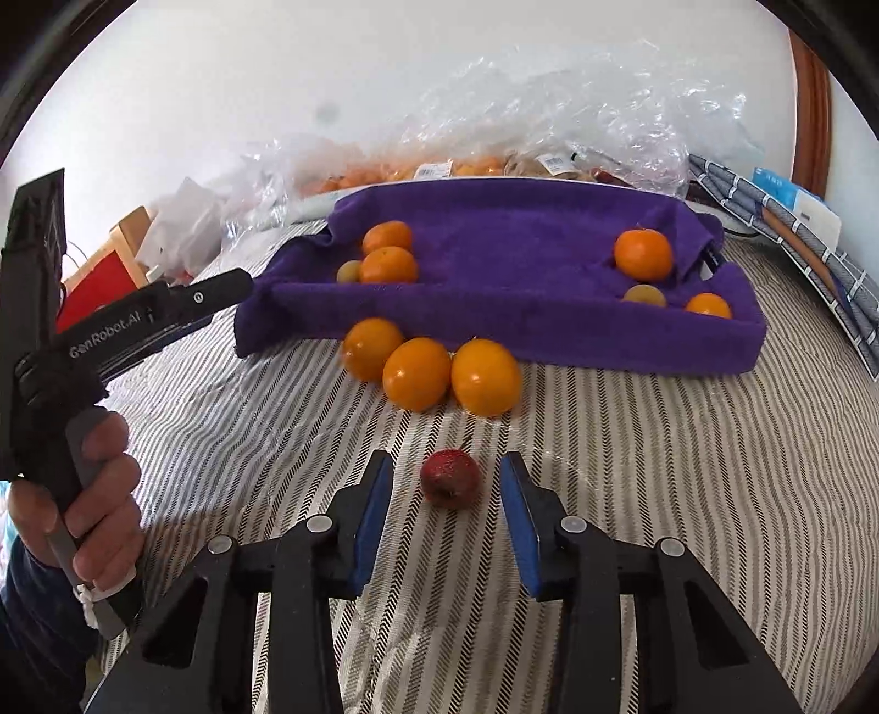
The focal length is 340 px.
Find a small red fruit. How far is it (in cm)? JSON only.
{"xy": [450, 478], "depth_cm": 12.1}
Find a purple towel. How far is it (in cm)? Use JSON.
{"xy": [494, 259], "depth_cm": 24.5}
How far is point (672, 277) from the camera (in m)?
0.196
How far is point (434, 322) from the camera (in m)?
0.179
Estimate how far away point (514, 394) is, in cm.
14.6
